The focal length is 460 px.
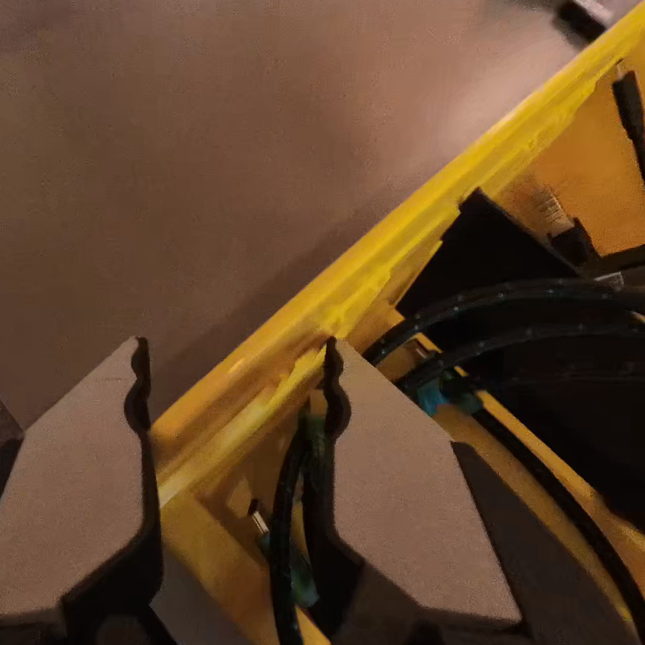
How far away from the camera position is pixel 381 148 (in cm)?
29.8

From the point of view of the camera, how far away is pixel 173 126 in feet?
0.865

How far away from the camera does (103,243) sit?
0.720 feet

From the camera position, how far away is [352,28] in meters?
0.339

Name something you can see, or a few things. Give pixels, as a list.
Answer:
- cables [575,291]

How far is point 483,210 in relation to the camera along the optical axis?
172mm

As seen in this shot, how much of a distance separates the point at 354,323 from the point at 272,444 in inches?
2.42

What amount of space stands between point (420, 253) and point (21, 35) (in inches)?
10.55

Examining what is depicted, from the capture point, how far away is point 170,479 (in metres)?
0.109

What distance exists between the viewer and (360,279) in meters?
0.133

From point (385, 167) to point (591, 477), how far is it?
192mm

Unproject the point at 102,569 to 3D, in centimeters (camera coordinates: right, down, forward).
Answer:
(-3.2, 3.6, 5.7)

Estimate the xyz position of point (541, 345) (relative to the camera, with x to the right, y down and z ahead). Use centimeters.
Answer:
(8.0, 1.1, 19.3)

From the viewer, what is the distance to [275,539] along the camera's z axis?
0.127 metres
